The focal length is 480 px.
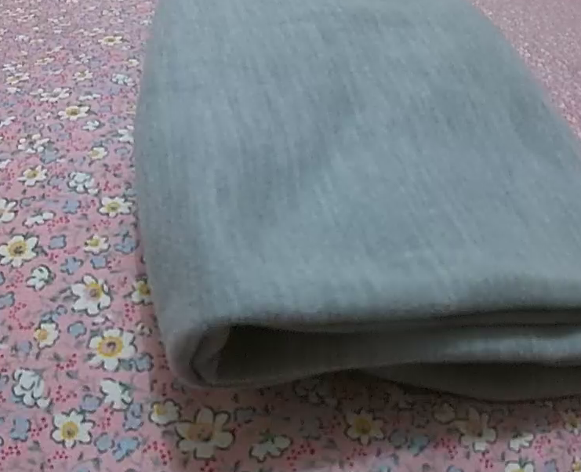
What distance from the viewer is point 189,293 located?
0.286 ft

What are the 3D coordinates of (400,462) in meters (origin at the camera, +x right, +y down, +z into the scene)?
(0.028, 0.053, 0.105)

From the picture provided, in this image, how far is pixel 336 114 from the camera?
0.13 m

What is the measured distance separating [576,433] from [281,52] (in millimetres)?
147

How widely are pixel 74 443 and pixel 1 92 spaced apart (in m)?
0.18

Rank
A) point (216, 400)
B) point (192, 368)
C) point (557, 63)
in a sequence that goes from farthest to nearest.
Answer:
1. point (557, 63)
2. point (216, 400)
3. point (192, 368)

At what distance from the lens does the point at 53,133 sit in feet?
0.56

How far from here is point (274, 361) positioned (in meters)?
0.09

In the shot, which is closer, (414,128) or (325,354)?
(325,354)

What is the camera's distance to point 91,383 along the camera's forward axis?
106 millimetres

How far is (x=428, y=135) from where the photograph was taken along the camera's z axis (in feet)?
0.44

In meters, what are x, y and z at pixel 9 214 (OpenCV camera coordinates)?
(-0.089, -0.011, 0.138)

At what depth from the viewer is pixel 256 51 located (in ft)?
0.48

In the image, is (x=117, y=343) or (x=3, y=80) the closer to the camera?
(x=117, y=343)

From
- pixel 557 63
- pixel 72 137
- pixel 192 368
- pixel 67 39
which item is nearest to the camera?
pixel 192 368

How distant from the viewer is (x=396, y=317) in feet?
0.29

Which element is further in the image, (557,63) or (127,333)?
(557,63)

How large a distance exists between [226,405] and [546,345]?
79 millimetres

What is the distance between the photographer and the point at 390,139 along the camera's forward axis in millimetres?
129

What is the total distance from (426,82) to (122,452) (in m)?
0.14

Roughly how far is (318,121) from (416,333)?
6.2 centimetres

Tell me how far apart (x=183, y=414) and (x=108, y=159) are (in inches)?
3.83

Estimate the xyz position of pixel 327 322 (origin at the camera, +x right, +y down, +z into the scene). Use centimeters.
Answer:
(0.7, 1.5, 8.5)
